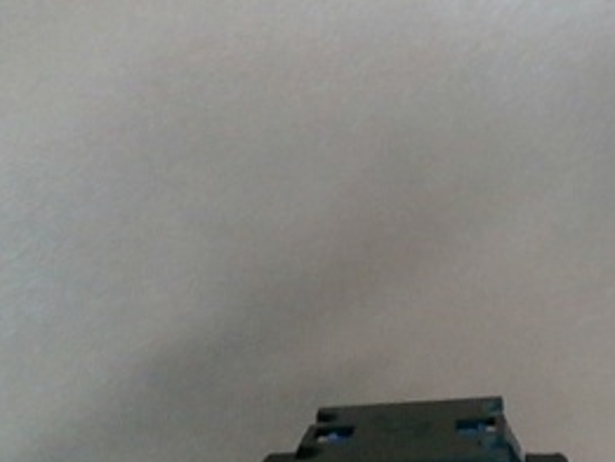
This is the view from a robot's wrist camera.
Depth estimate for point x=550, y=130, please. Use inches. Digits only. 9.5
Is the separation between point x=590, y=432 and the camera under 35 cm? yes
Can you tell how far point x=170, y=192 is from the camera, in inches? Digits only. 10.2
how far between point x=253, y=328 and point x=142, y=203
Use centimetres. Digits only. 4.6
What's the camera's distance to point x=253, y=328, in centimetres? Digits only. 26.7
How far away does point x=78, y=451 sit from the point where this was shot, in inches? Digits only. 11.1
